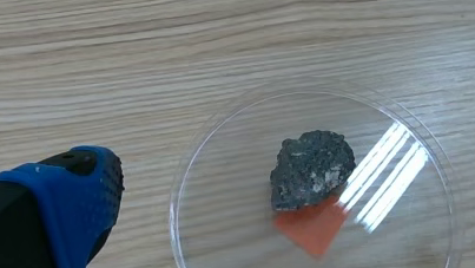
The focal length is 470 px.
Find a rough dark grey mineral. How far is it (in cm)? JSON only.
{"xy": [315, 162], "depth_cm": 15.5}
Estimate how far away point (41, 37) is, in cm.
19.0
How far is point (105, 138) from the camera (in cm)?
17.2
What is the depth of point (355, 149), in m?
0.167
